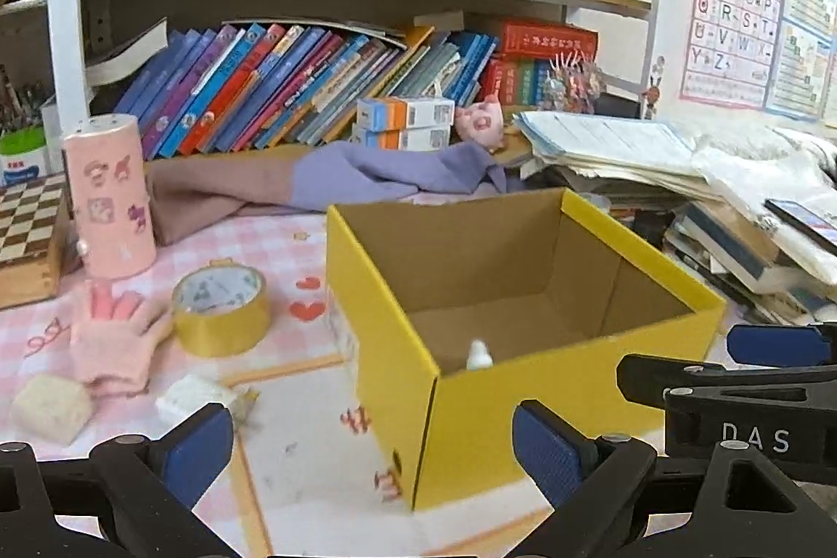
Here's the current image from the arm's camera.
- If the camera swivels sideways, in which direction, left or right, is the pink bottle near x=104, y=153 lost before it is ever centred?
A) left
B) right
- B
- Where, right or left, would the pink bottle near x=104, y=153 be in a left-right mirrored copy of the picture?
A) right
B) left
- A
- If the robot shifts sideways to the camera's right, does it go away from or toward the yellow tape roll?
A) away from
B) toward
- A
